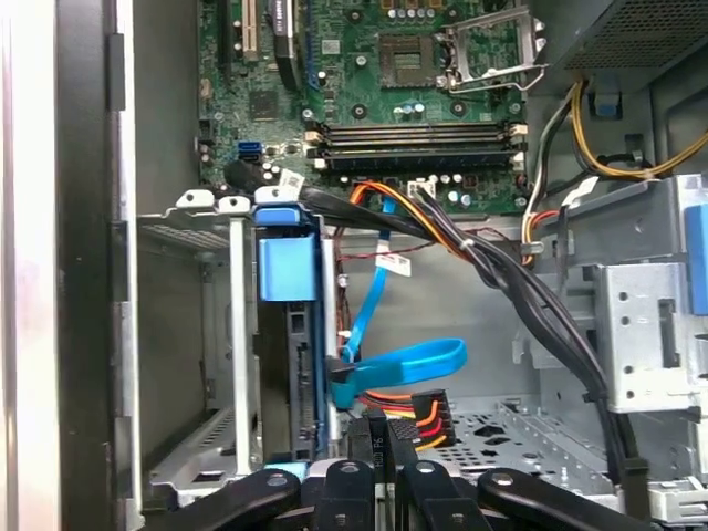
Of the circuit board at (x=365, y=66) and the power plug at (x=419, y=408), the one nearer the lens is the power plug.
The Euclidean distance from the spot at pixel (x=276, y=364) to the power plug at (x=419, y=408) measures 0.065 metres.
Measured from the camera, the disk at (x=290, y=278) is 0.182 metres away.
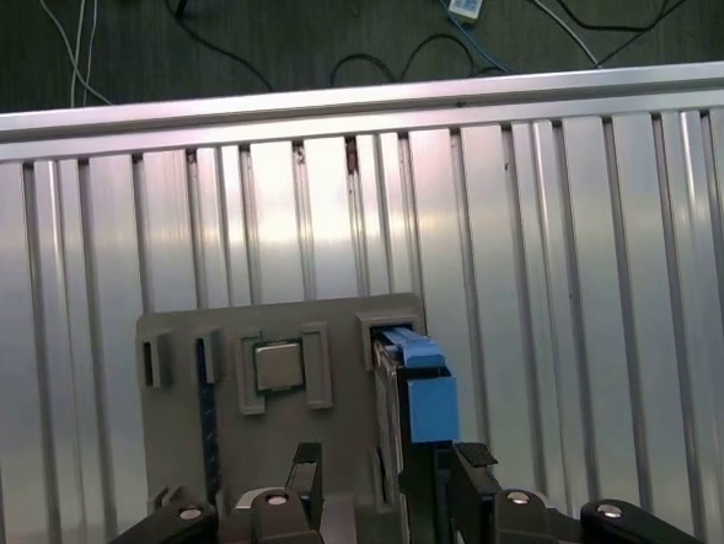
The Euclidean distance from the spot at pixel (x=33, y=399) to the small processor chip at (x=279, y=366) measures 0.185 metres.
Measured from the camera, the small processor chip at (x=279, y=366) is 0.342 metres away.
